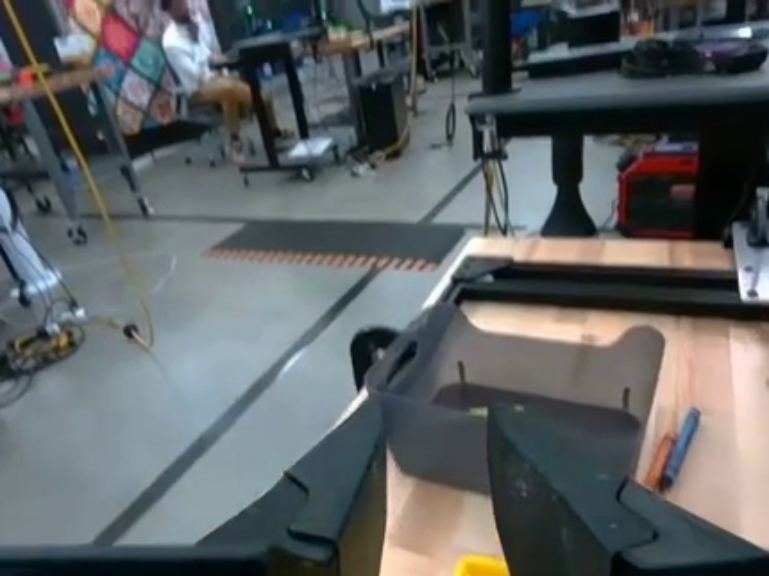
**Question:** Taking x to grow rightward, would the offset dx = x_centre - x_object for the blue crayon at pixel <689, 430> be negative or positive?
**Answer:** Negative

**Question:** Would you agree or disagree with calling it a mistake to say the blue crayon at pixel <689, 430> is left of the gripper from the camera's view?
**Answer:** Agree

